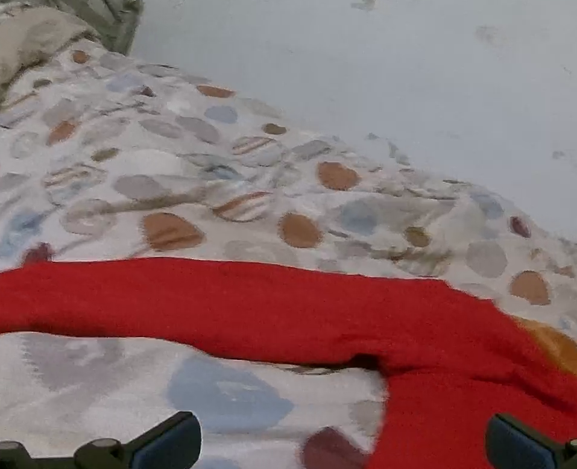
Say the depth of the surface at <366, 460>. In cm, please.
It's 20.7 centimetres away.

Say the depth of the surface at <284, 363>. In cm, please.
It's 29.1 centimetres away.

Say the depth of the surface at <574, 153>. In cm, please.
It's 125.0 centimetres away.

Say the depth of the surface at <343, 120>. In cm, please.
It's 148.2 centimetres away.

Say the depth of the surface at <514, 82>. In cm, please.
It's 128.2 centimetres away.

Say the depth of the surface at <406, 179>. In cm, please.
It's 64.5 centimetres away.

